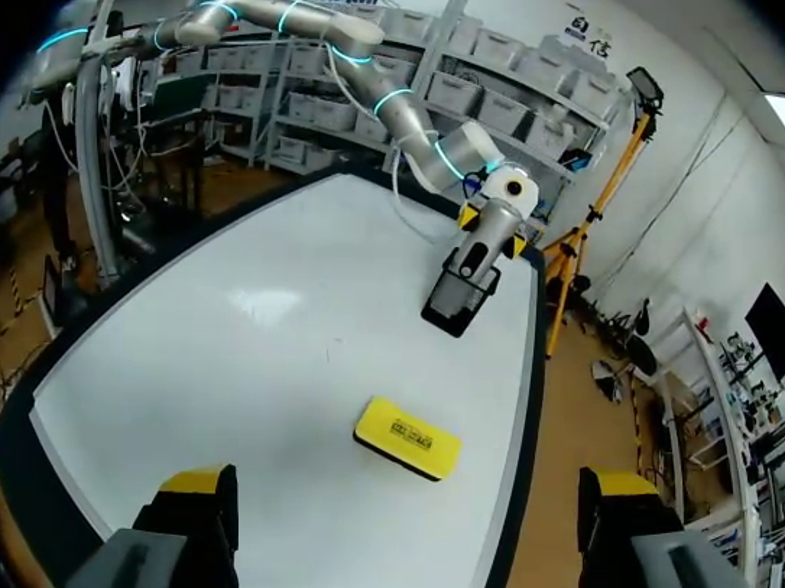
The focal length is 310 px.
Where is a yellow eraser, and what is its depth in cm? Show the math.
Position in the image: (408, 438)
Edges: (362, 414), (455, 465)
Span in pixels = sqrt((455 - 362)^2 + (465 - 414)^2) = 106 px
True span ≈ 11.1 cm
Distance from the camera = focal length * true span / span in pixels = 310 * 11.1 / 106 = 32.5 cm
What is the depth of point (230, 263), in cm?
40.9
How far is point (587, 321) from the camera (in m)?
2.328
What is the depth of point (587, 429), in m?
1.526
